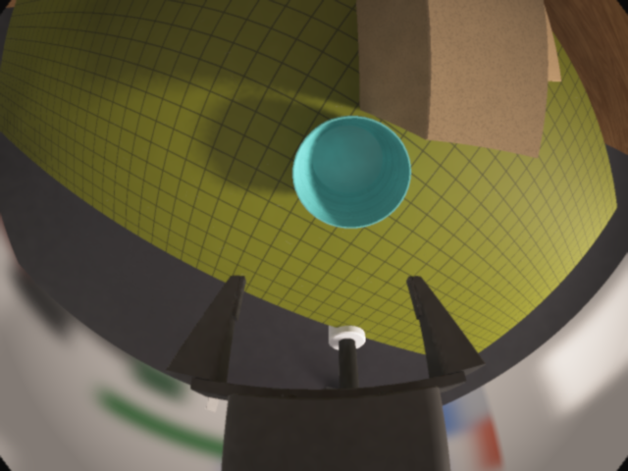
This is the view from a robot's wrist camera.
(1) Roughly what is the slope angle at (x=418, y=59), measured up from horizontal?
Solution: around 90 degrees
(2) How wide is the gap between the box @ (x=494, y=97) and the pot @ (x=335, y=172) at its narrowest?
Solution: around 0.2 in
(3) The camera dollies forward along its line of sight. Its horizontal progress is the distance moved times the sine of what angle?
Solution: around 33 degrees
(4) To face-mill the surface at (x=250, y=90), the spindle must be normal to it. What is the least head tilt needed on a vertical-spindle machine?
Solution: around 0 degrees
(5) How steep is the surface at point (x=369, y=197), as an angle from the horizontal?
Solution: around 70 degrees
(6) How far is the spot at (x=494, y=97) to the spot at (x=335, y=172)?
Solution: around 10.4 in
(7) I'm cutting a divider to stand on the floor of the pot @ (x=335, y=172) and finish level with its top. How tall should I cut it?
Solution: around 2.8 in
